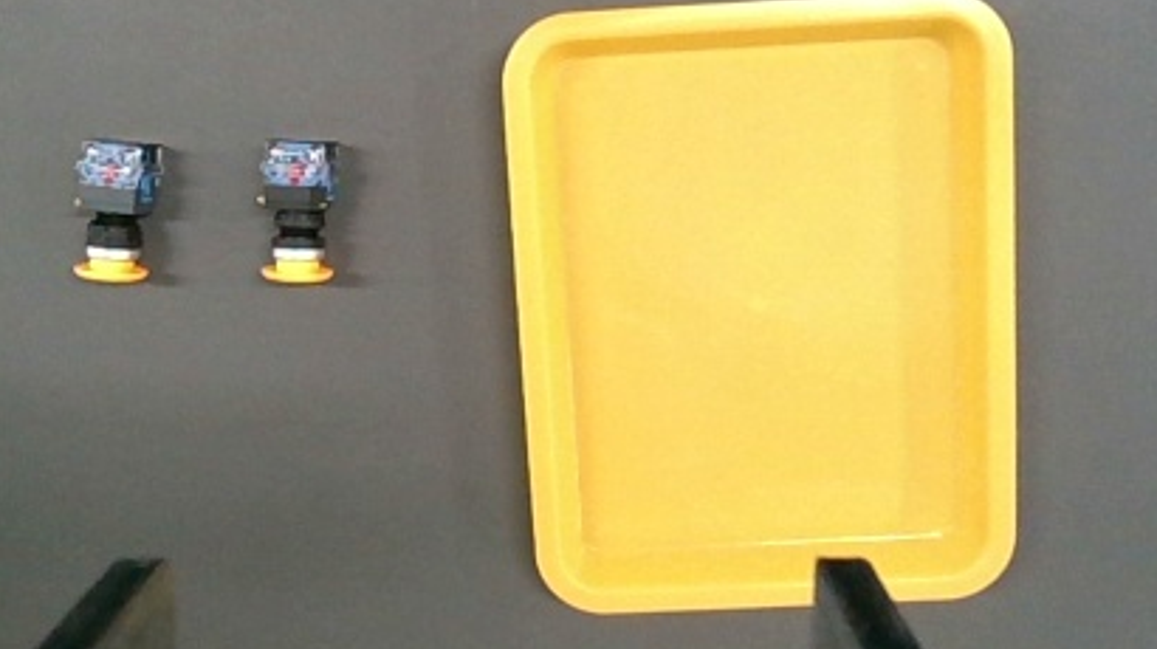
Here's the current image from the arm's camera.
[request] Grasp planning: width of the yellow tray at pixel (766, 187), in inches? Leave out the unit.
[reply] 10.3
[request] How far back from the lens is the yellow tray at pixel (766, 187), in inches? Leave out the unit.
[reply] 23.7
